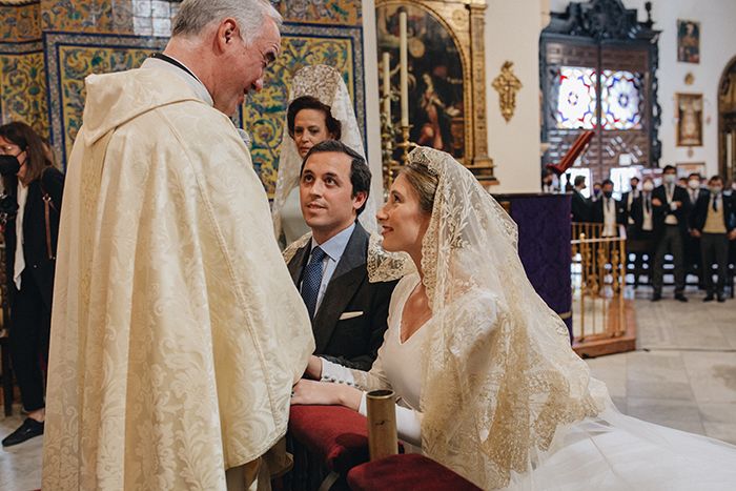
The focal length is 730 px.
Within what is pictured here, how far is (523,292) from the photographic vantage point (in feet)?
6.68

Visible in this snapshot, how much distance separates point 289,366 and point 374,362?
28.5 inches

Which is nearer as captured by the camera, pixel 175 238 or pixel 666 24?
pixel 175 238

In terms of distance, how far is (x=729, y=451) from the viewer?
2.16 metres

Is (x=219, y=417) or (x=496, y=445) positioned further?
(x=496, y=445)

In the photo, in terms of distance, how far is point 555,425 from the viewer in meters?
1.93

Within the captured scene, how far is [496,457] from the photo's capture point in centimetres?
185

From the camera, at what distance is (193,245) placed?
1.43 meters

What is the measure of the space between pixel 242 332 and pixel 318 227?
2.98ft

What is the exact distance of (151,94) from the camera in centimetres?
151

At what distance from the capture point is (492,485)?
188 centimetres

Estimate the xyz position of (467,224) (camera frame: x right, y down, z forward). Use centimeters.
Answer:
(27, -6, 201)

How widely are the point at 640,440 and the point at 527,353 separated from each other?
0.51m

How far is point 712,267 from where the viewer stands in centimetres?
922

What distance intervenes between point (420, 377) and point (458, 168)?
60 cm

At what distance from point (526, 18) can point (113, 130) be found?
9.64 m

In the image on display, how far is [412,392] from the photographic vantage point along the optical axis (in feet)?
6.68

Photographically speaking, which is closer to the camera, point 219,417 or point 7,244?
point 219,417

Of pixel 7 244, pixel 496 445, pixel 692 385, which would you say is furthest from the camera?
pixel 692 385

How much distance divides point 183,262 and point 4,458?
10.1 feet

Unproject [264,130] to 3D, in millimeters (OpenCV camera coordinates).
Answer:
(-647, -716, 4555)

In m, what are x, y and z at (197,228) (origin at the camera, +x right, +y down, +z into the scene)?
(-0.34, -0.03, 1.44)

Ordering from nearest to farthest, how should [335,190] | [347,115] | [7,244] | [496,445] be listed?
[496,445] < [335,190] < [347,115] < [7,244]
